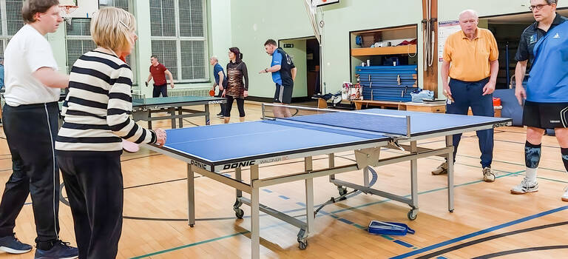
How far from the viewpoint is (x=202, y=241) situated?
11.3 feet

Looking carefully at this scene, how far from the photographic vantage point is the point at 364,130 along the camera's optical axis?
3525 mm

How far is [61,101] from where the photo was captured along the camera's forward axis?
7699 millimetres

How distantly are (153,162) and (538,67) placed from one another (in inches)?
174

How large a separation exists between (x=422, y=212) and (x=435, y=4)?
22.9ft

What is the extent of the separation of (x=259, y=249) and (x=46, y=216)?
127 centimetres

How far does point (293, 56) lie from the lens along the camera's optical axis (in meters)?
14.9

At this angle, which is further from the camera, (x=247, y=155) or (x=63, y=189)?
(x=63, y=189)

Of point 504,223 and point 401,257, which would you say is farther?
point 504,223

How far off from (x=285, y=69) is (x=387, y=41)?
391 centimetres

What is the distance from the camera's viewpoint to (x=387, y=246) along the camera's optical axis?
10.7ft

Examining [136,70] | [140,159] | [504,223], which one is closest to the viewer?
[504,223]

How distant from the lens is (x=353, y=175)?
17.6 feet

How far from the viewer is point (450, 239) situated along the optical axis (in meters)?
3.35

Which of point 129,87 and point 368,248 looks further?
point 368,248

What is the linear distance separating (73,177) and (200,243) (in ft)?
4.26

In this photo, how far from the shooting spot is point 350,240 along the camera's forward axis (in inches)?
134

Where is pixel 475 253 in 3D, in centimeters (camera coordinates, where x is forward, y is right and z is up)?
(308, 112, -72)

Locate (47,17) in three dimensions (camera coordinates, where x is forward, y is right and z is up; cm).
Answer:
(286, -128, 61)

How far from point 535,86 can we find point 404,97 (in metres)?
6.76

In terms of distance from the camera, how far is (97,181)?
214 cm

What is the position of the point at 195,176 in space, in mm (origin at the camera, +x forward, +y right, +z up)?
(5438, -914, -485)

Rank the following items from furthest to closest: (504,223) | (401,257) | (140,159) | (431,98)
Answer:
(431,98), (140,159), (504,223), (401,257)
